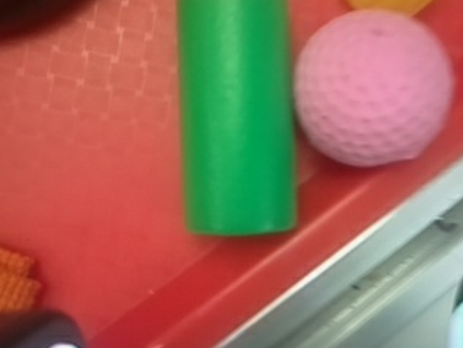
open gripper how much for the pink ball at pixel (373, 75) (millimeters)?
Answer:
39mm
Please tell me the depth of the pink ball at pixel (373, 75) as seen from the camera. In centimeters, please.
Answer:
11.3cm
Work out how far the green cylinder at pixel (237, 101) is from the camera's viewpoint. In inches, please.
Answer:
4.5in
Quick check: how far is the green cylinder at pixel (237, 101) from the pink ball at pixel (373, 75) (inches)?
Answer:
1.3in
